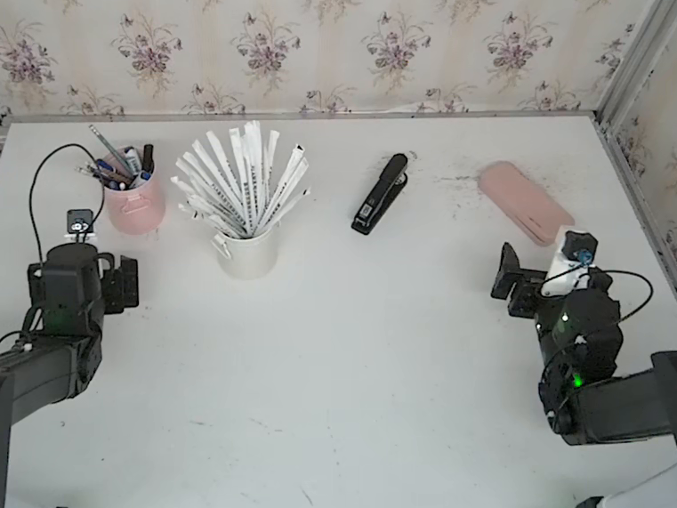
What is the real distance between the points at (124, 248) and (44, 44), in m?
0.393
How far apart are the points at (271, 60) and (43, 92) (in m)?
0.440
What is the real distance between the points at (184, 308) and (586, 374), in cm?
55.8
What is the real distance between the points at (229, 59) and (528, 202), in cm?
58.2
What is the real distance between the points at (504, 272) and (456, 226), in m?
0.252
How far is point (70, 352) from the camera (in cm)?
66.0
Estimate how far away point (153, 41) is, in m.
1.152
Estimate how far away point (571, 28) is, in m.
1.138
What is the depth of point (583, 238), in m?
0.776
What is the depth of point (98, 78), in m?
1.208
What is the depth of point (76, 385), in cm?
67.7
